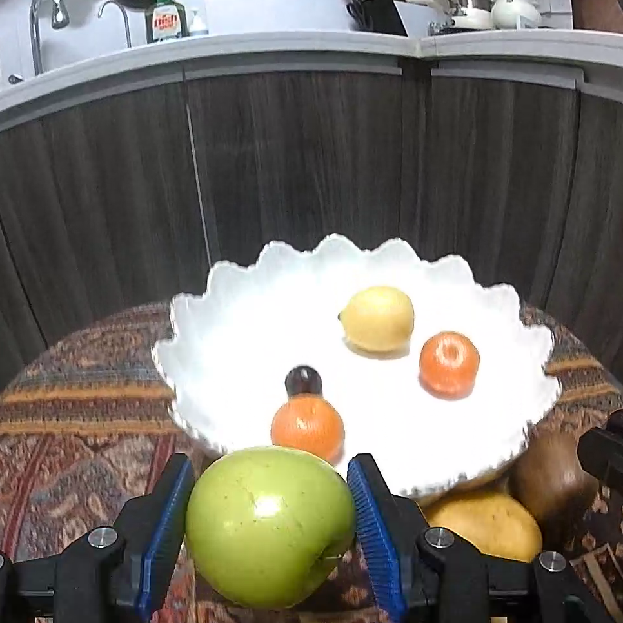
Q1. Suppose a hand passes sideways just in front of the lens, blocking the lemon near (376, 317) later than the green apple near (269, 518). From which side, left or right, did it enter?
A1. left

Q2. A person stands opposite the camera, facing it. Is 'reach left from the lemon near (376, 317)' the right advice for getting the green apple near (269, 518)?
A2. no

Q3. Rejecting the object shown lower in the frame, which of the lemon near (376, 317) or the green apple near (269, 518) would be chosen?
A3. the lemon

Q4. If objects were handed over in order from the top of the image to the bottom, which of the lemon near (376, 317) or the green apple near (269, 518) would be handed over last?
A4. the green apple

